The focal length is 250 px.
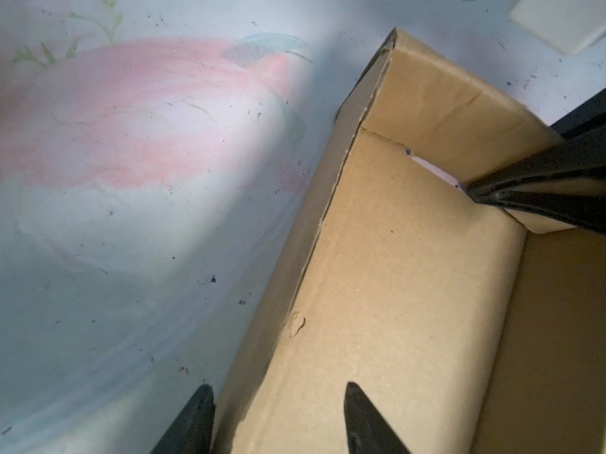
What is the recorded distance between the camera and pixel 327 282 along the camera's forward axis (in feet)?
0.486

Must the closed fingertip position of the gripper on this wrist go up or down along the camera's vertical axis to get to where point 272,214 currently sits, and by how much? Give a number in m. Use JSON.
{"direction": "up", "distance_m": 0.064}

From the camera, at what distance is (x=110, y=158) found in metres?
0.128

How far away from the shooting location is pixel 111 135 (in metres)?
0.130

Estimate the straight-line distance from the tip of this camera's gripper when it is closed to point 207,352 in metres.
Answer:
0.054

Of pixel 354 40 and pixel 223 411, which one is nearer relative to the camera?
pixel 223 411

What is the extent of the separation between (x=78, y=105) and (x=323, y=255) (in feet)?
0.498

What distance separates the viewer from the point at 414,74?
0.126m

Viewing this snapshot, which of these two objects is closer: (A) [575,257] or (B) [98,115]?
(B) [98,115]

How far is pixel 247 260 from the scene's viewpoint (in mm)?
140

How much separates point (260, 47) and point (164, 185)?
0.327 feet

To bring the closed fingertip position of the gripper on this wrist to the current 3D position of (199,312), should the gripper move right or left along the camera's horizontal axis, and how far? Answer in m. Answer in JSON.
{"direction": "left", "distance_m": 0.045}

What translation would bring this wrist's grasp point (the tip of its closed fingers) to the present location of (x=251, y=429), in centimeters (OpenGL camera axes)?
(-1.6, -4.1, -3.5)

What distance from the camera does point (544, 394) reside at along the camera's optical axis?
0.468ft

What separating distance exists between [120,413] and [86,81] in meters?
0.161

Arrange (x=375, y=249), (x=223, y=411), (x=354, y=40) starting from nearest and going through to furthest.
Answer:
(x=223, y=411) < (x=375, y=249) < (x=354, y=40)

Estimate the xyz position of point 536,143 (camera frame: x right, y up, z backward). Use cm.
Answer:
(11.4, 3.8, -14.4)

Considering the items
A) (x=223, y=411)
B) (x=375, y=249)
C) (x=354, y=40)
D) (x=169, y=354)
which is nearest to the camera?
(x=223, y=411)

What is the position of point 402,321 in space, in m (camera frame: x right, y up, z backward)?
(0.059, -0.055, -0.158)

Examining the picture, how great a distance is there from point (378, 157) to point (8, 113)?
20.0cm

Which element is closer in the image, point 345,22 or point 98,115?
point 98,115

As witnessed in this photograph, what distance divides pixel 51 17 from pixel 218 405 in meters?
0.208

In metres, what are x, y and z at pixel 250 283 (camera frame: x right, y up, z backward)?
(-0.030, -0.030, -0.138)

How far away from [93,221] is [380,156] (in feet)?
0.544

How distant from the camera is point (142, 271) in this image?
12.3 cm

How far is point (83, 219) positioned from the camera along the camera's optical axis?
0.390ft

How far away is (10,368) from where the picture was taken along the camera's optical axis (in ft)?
0.326
